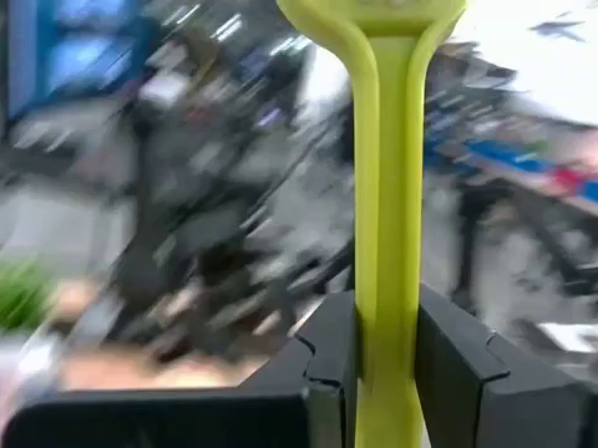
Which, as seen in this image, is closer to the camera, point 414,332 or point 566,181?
point 414,332

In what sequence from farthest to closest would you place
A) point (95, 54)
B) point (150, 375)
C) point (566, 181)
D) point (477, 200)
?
point (477, 200), point (566, 181), point (95, 54), point (150, 375)

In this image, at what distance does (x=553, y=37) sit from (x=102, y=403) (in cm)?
478.0

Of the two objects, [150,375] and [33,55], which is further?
[33,55]

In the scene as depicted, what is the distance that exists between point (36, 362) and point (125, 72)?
1.130 m

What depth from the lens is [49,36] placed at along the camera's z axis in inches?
42.25

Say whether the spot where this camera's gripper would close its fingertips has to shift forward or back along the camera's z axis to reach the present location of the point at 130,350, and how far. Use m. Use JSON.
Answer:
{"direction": "forward", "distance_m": 0.608}

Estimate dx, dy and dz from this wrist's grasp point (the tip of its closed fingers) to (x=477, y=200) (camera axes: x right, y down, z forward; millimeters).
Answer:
(1953, -275, 4170)

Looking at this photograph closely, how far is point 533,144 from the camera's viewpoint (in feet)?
12.818

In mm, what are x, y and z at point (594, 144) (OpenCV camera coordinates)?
(2827, -759, 3572)

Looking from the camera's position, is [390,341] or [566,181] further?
[566,181]

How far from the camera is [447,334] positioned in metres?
0.072

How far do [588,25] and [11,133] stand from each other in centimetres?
451.5

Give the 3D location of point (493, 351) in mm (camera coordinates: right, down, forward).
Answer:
(33, 22, 65)

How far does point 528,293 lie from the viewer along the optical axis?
12.495 ft

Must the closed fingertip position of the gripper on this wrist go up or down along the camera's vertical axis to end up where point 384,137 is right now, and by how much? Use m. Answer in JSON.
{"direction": "up", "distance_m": 0.037}

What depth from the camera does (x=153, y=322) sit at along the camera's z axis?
736 millimetres

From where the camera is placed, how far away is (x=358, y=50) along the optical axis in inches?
2.82

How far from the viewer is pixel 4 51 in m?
0.984

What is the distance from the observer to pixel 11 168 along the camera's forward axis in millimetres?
1023

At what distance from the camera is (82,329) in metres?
0.722

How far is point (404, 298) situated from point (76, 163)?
3.854ft

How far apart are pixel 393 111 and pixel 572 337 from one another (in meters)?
3.651

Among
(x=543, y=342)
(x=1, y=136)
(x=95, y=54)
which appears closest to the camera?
(x=1, y=136)

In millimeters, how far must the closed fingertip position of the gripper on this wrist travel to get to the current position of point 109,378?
658

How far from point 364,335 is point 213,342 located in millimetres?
712

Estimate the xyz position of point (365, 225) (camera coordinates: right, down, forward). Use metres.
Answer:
(0.014, 0.000, 0.080)
